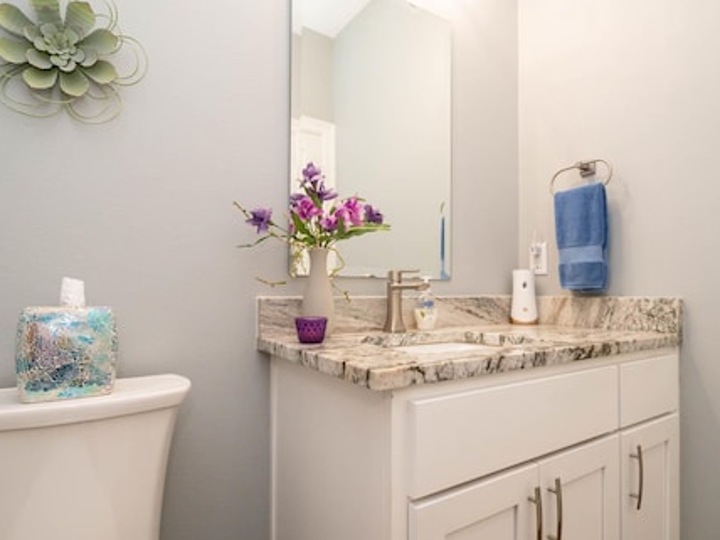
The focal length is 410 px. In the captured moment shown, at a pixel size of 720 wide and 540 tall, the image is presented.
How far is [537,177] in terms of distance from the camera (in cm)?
157

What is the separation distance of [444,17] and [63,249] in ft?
4.57

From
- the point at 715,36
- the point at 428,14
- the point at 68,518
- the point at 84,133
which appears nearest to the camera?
the point at 68,518

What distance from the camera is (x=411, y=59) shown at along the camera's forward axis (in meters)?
1.43

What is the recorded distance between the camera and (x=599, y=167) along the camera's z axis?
4.54 feet

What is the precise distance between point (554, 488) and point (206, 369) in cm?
84

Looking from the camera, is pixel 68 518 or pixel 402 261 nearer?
pixel 68 518

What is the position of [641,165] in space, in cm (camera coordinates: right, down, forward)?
(90, -33, 127)

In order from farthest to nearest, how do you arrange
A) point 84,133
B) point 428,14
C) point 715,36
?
point 428,14 → point 715,36 → point 84,133

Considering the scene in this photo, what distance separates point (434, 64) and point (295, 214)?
2.71 feet

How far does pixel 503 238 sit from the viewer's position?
5.20ft

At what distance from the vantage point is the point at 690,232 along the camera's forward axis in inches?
45.4

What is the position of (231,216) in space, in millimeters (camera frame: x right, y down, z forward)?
(-324, -134, 1072)

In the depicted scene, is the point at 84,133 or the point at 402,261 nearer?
the point at 84,133

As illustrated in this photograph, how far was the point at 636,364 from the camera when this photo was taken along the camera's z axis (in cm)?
103

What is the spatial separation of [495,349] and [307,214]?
63 centimetres

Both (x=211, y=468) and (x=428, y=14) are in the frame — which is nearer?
(x=211, y=468)

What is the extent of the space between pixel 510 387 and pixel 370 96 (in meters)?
1.00

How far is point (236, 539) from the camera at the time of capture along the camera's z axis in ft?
3.39

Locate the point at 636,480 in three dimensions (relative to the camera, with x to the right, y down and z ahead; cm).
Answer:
(71, 54, 100)

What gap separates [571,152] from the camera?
4.80 ft

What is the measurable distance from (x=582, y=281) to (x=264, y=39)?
1188 mm

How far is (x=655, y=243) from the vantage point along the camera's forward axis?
123cm
